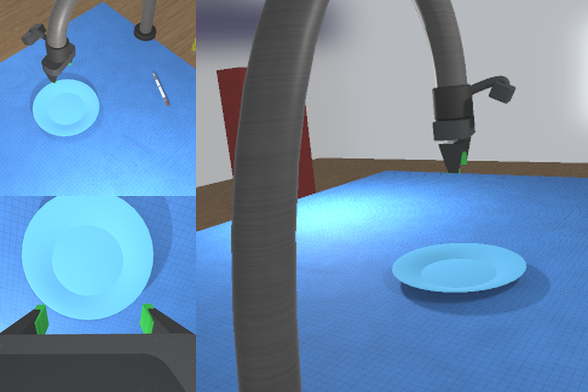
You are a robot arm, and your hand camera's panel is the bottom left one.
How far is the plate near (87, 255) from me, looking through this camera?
0.276 m
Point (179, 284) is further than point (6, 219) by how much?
0.061 m
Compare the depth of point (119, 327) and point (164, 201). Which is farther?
point (119, 327)
